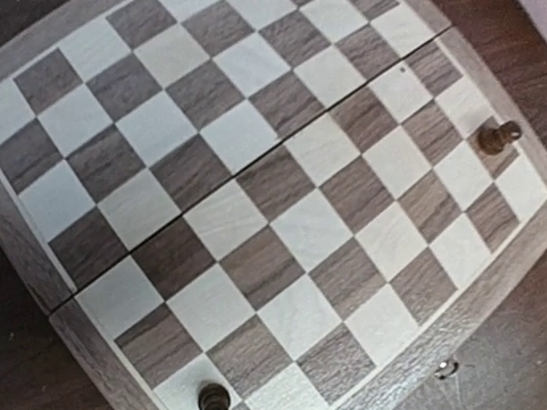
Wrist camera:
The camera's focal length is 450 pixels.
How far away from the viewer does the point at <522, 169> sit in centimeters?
24.6 centimetres
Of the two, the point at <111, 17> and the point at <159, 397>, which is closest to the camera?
the point at <159, 397>
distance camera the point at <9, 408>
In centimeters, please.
19.5 centimetres
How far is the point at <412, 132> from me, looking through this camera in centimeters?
23.6 centimetres
